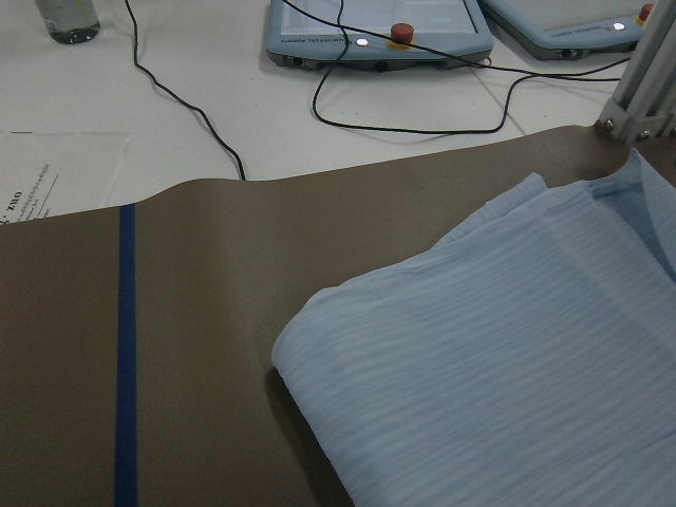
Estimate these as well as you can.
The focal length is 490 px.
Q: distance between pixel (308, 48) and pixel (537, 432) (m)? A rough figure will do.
Approx. 0.53 meters

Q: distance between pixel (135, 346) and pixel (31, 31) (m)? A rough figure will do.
Approx. 0.66 meters

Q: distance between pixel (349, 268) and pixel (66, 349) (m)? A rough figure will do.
Approx. 0.16 meters

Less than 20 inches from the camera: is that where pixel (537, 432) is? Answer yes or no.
Yes

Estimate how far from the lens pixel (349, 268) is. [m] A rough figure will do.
Approx. 0.30 meters

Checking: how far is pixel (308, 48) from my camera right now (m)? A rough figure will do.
Approx. 0.62 meters

